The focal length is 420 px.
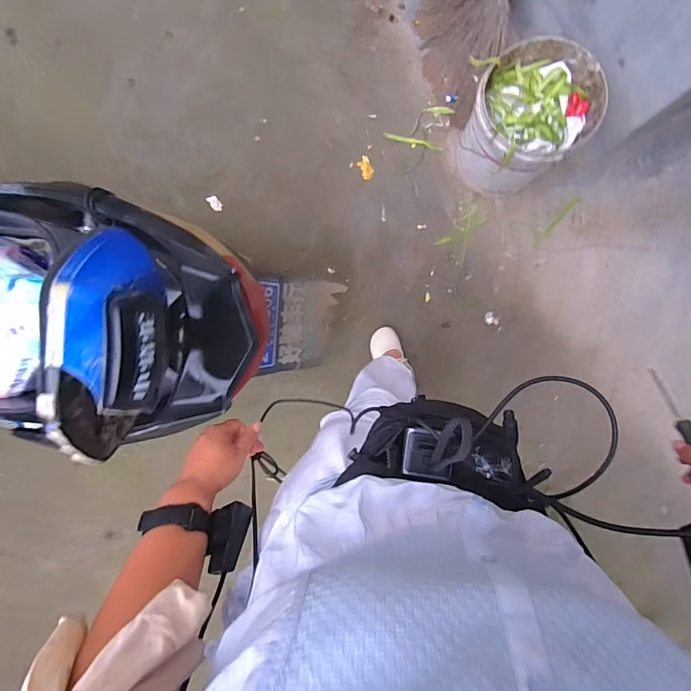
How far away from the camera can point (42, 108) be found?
4.566 ft

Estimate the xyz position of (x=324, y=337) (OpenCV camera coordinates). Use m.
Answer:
(-0.051, -0.025, 1.132)

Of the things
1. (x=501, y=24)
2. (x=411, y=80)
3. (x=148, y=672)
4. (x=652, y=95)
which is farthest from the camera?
(x=411, y=80)

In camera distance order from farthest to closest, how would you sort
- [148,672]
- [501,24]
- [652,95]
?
[501,24], [652,95], [148,672]

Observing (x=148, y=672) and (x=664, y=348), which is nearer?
(x=148, y=672)

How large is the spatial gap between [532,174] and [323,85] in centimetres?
73.5

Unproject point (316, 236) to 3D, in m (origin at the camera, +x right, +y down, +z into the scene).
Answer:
(-0.090, -0.359, 1.359)

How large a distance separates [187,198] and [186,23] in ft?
1.856

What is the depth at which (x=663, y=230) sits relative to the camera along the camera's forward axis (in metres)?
1.401

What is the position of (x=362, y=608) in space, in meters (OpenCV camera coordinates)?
(0.010, 0.136, 0.224)

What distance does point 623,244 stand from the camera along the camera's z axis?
138.4 cm

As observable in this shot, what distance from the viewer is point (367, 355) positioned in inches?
53.17

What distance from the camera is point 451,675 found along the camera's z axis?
195 mm

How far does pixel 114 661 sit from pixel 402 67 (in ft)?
5.101

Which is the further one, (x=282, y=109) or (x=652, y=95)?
(x=282, y=109)

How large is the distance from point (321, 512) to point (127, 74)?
1.565 m

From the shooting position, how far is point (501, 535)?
354mm

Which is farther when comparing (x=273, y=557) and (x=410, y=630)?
(x=273, y=557)

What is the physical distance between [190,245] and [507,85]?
0.971 metres

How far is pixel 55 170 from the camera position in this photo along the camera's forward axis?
137.7 cm

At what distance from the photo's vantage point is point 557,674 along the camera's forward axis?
0.666 ft

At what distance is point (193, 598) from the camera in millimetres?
367

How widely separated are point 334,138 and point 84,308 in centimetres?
117.5
